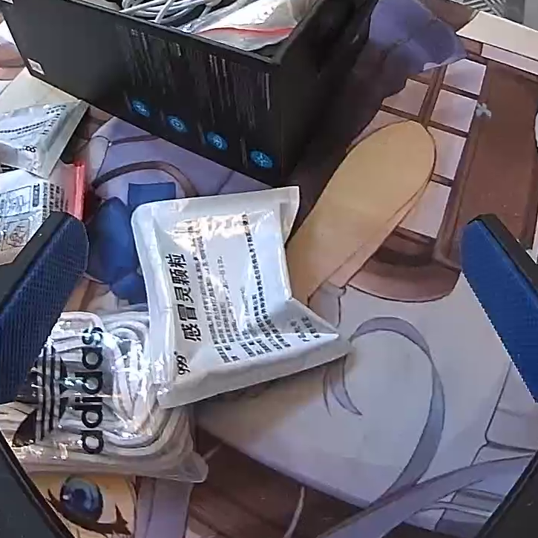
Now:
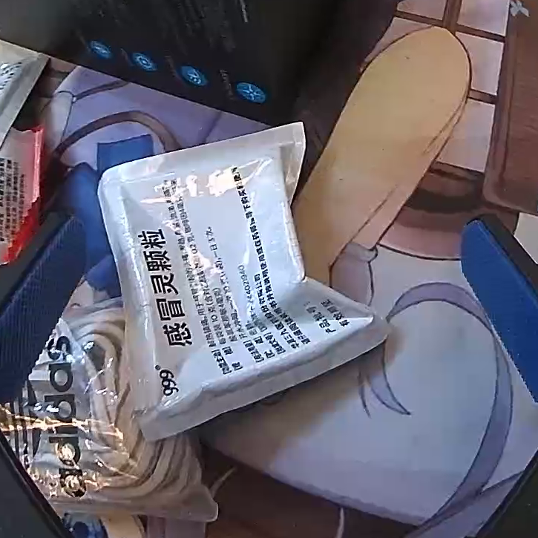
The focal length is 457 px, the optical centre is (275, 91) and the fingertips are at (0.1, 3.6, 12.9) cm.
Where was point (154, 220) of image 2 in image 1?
[179, 247]
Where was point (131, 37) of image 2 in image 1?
[171, 104]
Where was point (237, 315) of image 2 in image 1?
[236, 323]
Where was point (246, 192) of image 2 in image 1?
[251, 234]
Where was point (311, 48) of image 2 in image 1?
[311, 130]
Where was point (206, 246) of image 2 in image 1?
[217, 271]
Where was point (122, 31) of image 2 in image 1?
[164, 98]
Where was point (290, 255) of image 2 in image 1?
[281, 282]
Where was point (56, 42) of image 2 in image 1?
[98, 94]
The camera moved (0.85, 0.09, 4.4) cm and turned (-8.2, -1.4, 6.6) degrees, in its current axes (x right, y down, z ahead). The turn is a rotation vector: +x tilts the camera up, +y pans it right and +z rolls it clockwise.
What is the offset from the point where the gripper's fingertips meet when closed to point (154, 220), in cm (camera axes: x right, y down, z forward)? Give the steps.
Same point in image 1: (179, 247)
Lens distortion: small
Without the rotation = (179, 247) rotated by (8.2, 1.4, -6.6) degrees = (208, 185)
Shift in x = 208 - 154 = 54 px
Pixels from centre = 208 - 275 = -67 px
Depth = (focal length * move right - pixels from centre * move ahead) / shift = (457 * 0.85 - (-67) * 4.4) / 54 = (388.45 - (-294.8)) / 54 = 683.25 / 54 = 12.7 cm
Right of the camera: about -3.5 cm
Down from the camera: about 3.7 cm
From the fingertips = (right, down, depth) - fingertips = (-3.5, 3.7, 12.7) - (0.1, 3.6, 12.9) = (-3.6, 0.1, -0.2) cm
Between the fingers? maybe
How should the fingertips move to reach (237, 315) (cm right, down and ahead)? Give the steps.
Same point in image 1: (236, 323)
Lens distortion: too large to triangulate
Estimated depth: about 11.1 cm
Right of the camera: about -1.0 cm
Down from the camera: about 5.9 cm
From the fingertips = (right, down, depth) - fingertips = (-1.0, 5.9, 11.1) - (0.1, 3.6, 12.9) = (-1.1, 2.3, -1.8) cm
Between the fingers? maybe
